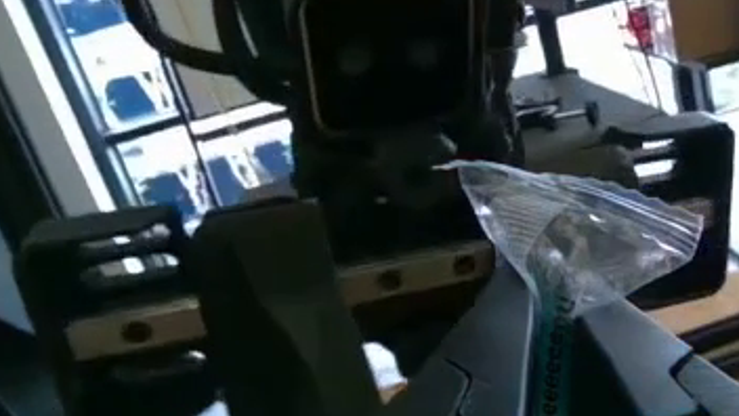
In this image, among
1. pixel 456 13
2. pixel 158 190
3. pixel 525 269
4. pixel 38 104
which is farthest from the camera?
pixel 158 190

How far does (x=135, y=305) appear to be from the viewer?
0.178 m

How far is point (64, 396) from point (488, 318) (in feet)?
0.441

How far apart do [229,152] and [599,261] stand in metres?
3.657

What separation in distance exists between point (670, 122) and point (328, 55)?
94mm

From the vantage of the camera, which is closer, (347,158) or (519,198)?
(519,198)

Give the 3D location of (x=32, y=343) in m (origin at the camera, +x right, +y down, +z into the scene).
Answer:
(-1.299, 0.526, 2.946)

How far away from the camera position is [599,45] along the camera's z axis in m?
3.464

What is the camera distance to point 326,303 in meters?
0.145

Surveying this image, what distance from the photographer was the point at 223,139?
364.8cm

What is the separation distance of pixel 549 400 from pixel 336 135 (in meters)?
0.110

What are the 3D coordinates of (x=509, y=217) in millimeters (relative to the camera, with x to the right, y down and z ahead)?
(21, 1, 102)

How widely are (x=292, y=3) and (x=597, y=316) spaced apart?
11.8cm

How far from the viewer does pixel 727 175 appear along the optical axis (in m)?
0.176

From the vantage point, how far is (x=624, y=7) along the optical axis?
343.0 centimetres

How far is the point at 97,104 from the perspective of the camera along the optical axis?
3749mm

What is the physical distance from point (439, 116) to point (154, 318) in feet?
0.291

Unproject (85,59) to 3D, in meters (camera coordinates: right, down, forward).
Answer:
(-1.409, -0.754, 3.681)

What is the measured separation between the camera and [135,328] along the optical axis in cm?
17.7

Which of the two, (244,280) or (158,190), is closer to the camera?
(244,280)

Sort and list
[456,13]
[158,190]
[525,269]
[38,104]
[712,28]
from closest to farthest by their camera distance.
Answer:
1. [525,269]
2. [456,13]
3. [712,28]
4. [38,104]
5. [158,190]

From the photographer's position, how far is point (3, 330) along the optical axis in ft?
9.379

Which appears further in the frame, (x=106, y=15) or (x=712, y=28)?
(x=106, y=15)
